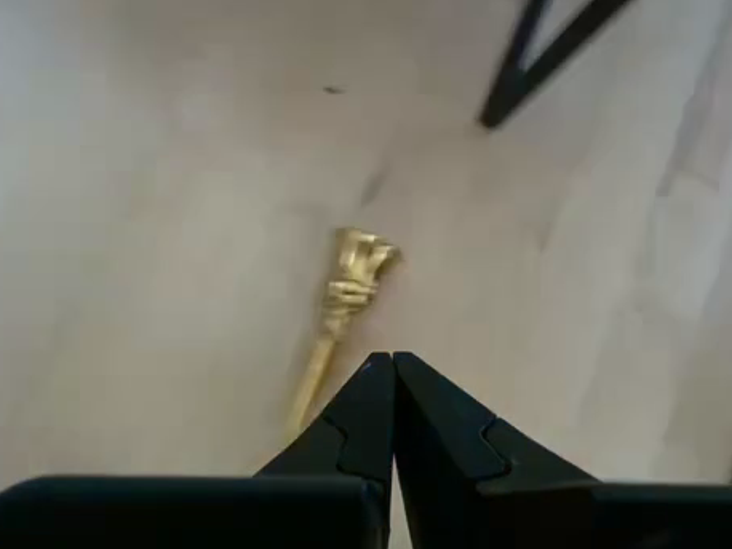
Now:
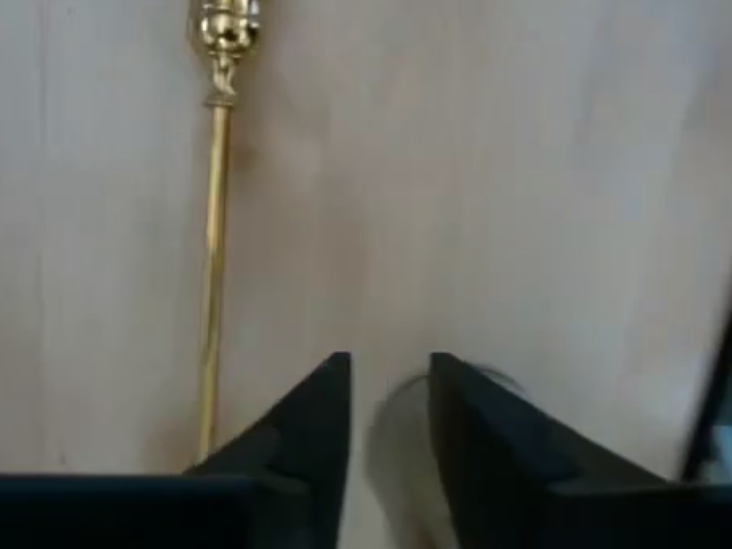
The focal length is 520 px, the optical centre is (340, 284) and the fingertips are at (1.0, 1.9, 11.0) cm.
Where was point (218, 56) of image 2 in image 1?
[338, 308]
